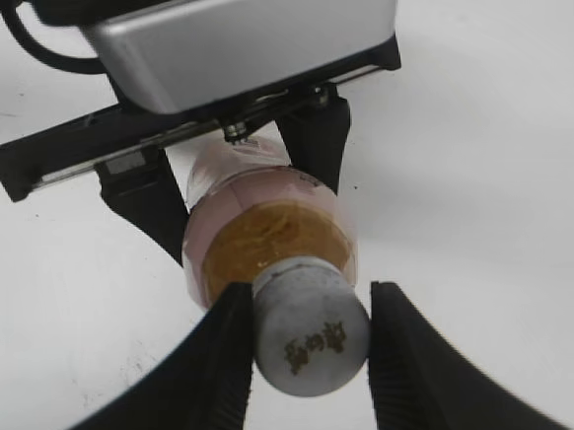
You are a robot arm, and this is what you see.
In this image, the depth of the silver-grey cap at (x=311, y=339) is roughly 103 mm.
